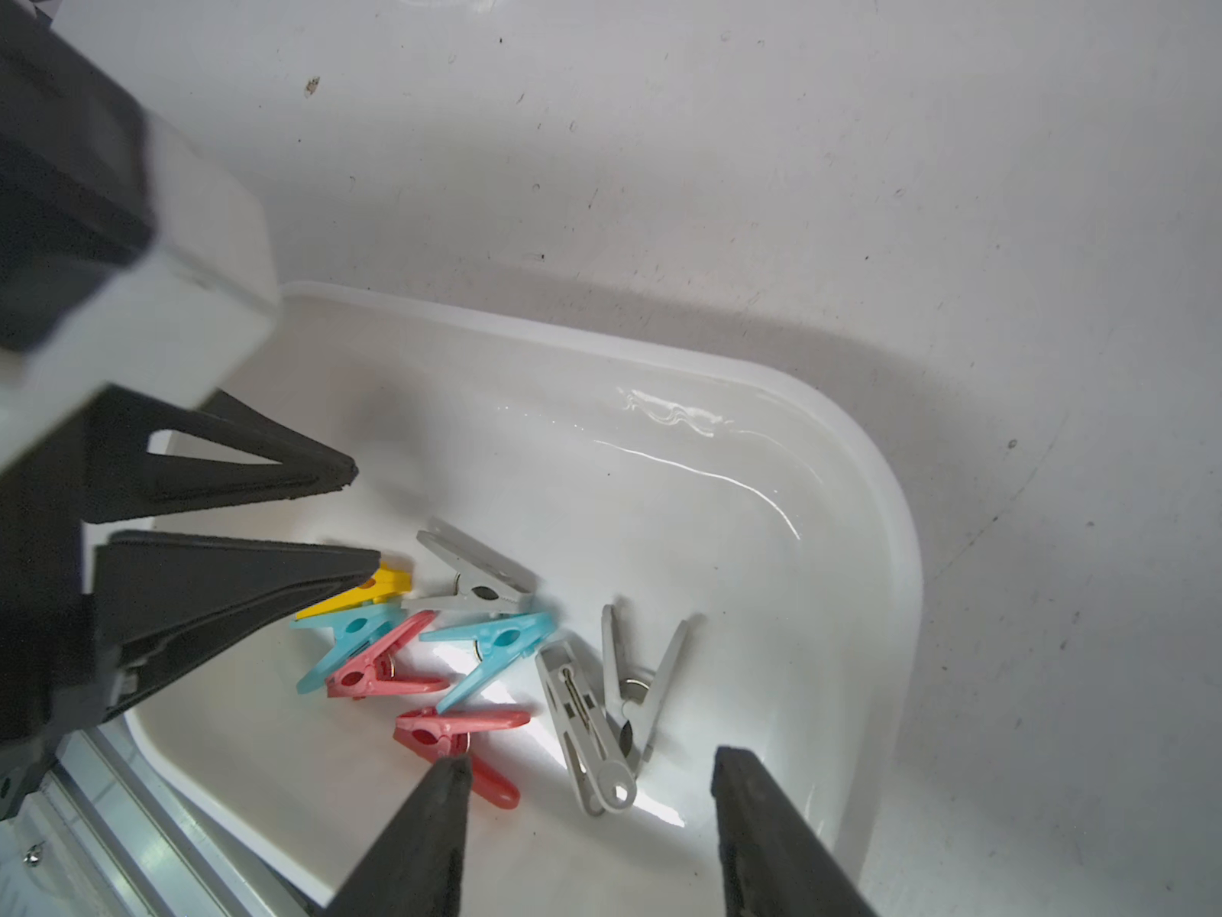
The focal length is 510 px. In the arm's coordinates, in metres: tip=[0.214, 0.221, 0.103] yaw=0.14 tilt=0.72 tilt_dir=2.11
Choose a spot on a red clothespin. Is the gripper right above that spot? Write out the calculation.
Red clothespin: pixel (432, 733)
Spot straight below the gripper: (646, 678)
Error right in the picture ≈ -0.083 m
Error up in the picture ≈ -0.025 m
Picture right, in the arm's axes = (cos(yaw), sin(yaw)) = (cos(0.14), sin(0.14)) = (0.990, 0.140)
Picture up, in the arm's axes = (-sin(yaw), cos(yaw)) = (-0.140, 0.990)
Move = error right · picture right + error up · picture up = -0.083 · (0.990, 0.140) + (-0.025) · (-0.140, 0.990) = (-0.079, -0.036) m
Target = tip + move = (0.214, 0.221) + (-0.079, -0.036) = (0.135, 0.185) m
Length of the move = √((-0.079)² + (-0.036)²) = 0.087 m
Lined up (within 0.02 m)? 0.087 ≥ 0.02, so no
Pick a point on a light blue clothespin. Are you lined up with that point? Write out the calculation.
Light blue clothespin: pixel (366, 622)
Spot straight below the gripper: (646, 678)
Error right in the picture ≈ -0.117 m
Error up in the picture ≈ 0.013 m
Picture right, in the arm's axes = (cos(yaw), sin(yaw)) = (cos(0.14), sin(0.14)) = (0.990, 0.140)
Picture up, in the arm's axes = (-sin(yaw), cos(yaw)) = (-0.140, 0.990)
Move = error right · picture right + error up · picture up = -0.117 · (0.990, 0.140) + 0.013 · (-0.140, 0.990) = (-0.118, -0.004) m
Target = tip + move = (0.214, 0.221) + (-0.118, -0.004) = (0.096, 0.217) m
Length of the move = √((-0.118)² + (-0.004)²) = 0.118 m
Lined up (within 0.02 m)? 0.118 ≥ 0.02, so no
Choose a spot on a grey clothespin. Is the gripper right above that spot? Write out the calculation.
Grey clothespin: pixel (600, 772)
Spot straight below the gripper: (646, 678)
Error right in the picture ≈ -0.016 m
Error up in the picture ≈ -0.030 m
Picture right, in the arm's axes = (cos(yaw), sin(yaw)) = (cos(0.14), sin(0.14)) = (0.990, 0.140)
Picture up, in the arm's axes = (-sin(yaw), cos(yaw)) = (-0.140, 0.990)
Move = error right · picture right + error up · picture up = -0.016 · (0.990, 0.140) + (-0.030) · (-0.140, 0.990) = (-0.012, -0.032) m
Target = tip + move = (0.214, 0.221) + (-0.012, -0.032) = (0.202, 0.189) m
Length of the move = √((-0.012)² + (-0.032)²) = 0.034 m
Lined up (within 0.02 m)? 0.034 ≥ 0.02, so no
